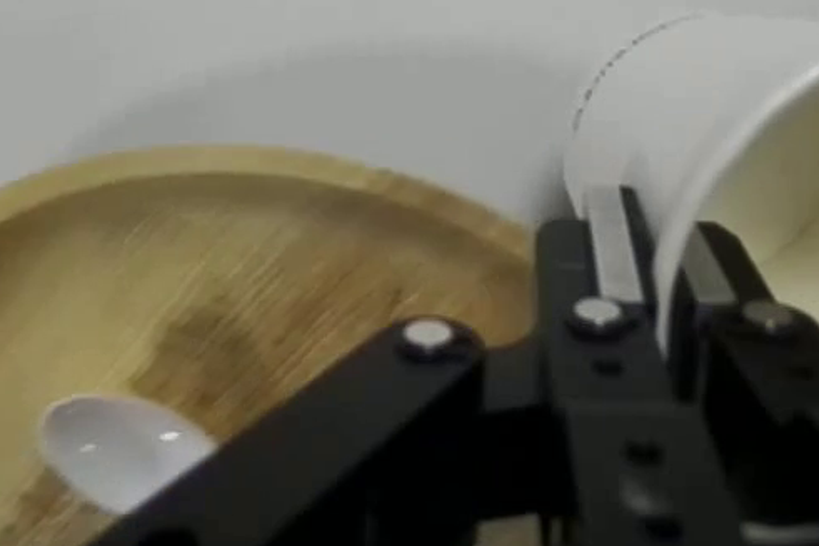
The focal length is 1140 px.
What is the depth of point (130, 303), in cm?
29.5
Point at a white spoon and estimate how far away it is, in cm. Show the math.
Position in the image: (109, 448)
Edge pixels: (62, 479), (164, 406)
Apparent span = sqrt((164 - 62)^2 + (479 - 406)^2) = 125 px
Physical span ≈ 3.3 cm
Depth = focal length * physical span / apparent span = 1140 * 3.3 / 125 = 30.1 cm
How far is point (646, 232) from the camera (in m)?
0.160
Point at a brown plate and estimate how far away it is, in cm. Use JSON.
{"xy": [19, 236], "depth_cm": 27.9}
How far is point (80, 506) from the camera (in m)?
0.314
